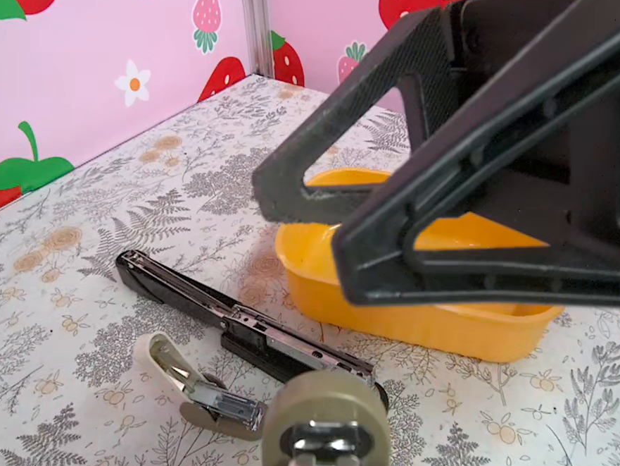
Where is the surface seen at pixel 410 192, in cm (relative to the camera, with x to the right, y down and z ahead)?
(1.9, -0.7, 8.9)

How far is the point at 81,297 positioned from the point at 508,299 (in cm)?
45.8

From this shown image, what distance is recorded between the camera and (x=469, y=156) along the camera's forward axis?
90mm

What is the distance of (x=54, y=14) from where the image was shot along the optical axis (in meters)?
0.608

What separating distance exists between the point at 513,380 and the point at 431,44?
1.020 feet

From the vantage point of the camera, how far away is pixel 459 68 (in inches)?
5.94

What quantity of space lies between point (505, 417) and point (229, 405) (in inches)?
8.21

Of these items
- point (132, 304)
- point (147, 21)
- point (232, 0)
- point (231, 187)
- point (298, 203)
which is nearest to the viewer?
point (298, 203)

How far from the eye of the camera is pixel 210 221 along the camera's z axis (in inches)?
21.81

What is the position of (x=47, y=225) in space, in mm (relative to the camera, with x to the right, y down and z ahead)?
(-304, -8, 562)

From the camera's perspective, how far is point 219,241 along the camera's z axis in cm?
52.7

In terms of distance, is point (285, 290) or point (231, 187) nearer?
point (285, 290)

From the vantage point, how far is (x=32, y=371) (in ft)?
1.344

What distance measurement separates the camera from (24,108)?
0.613 metres

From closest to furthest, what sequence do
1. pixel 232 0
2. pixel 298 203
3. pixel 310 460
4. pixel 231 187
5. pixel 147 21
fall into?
1. pixel 310 460
2. pixel 298 203
3. pixel 231 187
4. pixel 147 21
5. pixel 232 0

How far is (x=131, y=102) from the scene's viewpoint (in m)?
0.737

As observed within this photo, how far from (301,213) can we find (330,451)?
6.9 cm

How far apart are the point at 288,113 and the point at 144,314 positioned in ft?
1.349

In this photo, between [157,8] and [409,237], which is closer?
[409,237]

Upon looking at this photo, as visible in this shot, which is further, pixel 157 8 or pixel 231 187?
pixel 157 8

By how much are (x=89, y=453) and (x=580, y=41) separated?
1.271ft

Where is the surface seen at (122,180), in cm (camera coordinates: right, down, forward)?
(-24.4, -6.4, 62.8)

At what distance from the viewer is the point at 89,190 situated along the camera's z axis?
0.612m
